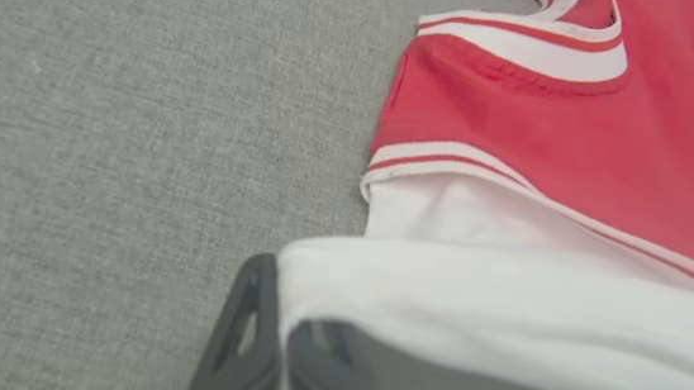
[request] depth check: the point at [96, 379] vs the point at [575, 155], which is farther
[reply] The point at [575, 155]
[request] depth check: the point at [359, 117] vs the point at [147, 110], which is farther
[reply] The point at [359, 117]
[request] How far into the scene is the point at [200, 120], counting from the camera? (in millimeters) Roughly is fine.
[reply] 175 millimetres
